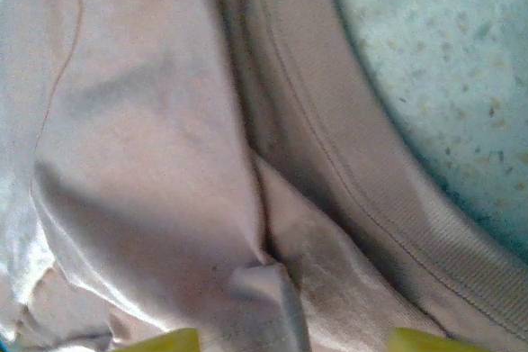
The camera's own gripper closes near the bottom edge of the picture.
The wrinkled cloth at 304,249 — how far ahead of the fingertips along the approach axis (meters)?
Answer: 0.034
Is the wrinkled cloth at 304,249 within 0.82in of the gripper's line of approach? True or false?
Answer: True
